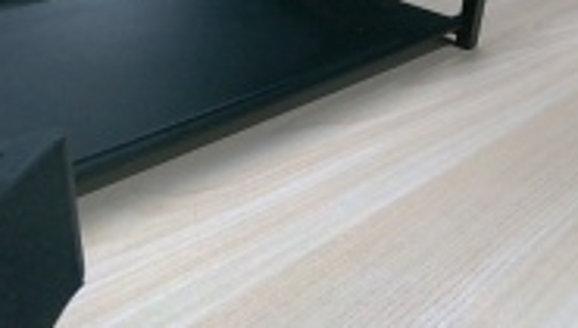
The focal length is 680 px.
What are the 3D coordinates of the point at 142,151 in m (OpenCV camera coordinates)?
(-0.053, -0.005, 0.251)

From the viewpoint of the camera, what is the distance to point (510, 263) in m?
0.214

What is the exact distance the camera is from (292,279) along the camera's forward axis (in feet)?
0.674

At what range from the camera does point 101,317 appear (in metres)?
0.191

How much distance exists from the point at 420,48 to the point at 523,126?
0.086m

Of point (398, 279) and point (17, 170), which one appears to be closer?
point (17, 170)

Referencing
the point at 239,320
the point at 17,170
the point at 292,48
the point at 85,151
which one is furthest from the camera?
the point at 292,48

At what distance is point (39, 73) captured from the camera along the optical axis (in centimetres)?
31.3

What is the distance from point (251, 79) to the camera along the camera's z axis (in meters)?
0.311

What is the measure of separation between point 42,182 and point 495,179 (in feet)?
0.668

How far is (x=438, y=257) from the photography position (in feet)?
0.707

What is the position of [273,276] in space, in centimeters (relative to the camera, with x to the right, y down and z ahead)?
(-0.4, 3.3, 20.6)

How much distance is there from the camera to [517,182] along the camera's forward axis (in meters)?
0.256

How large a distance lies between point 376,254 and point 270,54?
0.490 ft

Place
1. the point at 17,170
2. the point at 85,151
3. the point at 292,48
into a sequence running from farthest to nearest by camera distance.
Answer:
the point at 292,48
the point at 85,151
the point at 17,170

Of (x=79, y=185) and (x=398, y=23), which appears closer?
(x=79, y=185)

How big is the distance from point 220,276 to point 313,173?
6.7 cm

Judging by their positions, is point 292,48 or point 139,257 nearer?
point 139,257

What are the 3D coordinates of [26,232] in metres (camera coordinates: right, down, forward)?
(-0.030, 0.008, 0.082)

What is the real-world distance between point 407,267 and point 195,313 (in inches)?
2.58

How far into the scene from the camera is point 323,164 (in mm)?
264

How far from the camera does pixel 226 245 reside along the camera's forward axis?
0.219m

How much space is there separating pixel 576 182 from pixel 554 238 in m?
0.043
